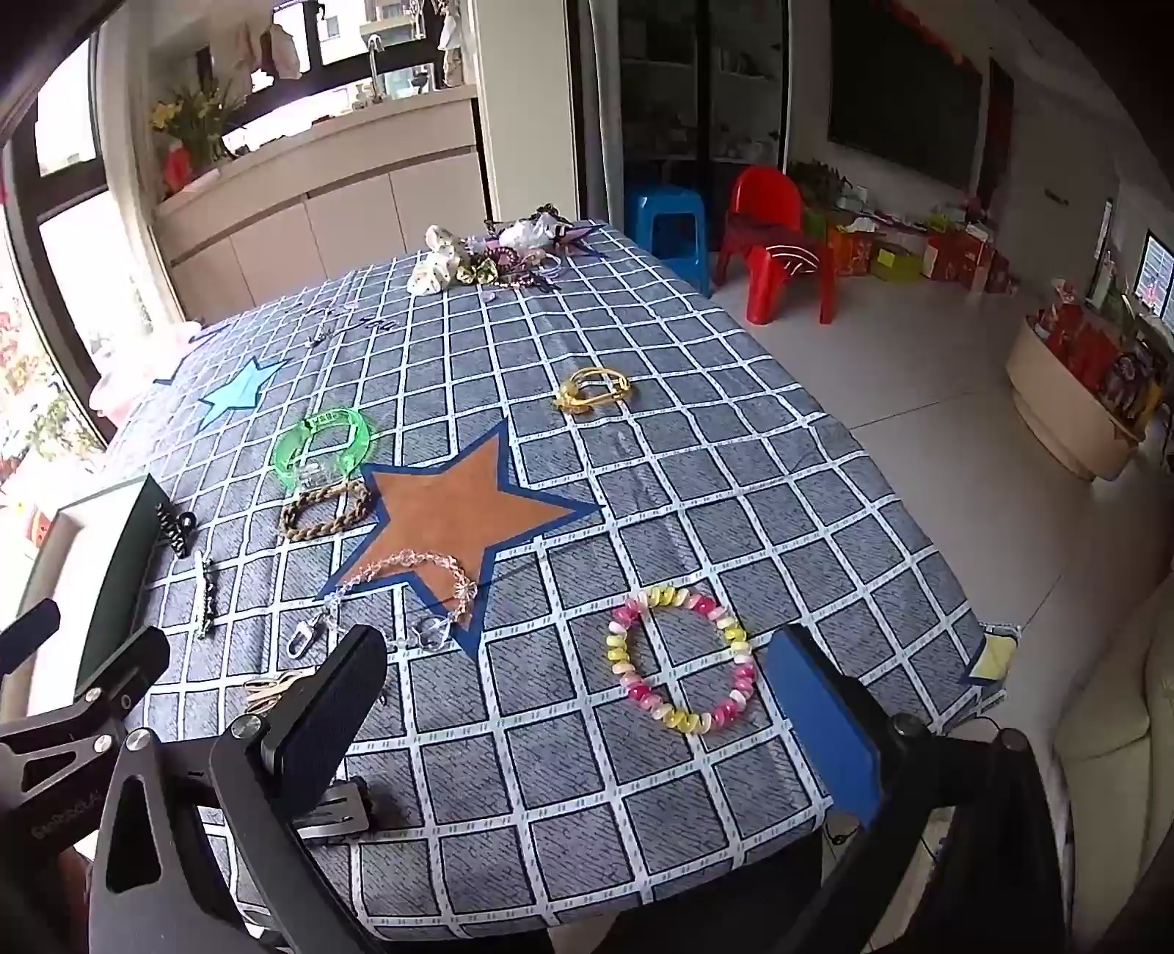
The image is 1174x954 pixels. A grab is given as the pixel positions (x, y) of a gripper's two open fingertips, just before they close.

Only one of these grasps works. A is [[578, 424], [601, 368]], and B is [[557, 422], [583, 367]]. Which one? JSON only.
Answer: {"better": "A", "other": "slips"}

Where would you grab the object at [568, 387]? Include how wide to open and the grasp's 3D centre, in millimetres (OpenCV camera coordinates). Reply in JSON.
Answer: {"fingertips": [[586, 435], [590, 360]], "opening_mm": 89, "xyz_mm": [10, -76, 313]}

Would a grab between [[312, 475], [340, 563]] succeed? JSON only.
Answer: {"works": false, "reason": "slips"}

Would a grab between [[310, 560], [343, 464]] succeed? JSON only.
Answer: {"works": false, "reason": "slips"}

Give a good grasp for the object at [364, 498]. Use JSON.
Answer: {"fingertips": [[273, 526], [385, 497]]}

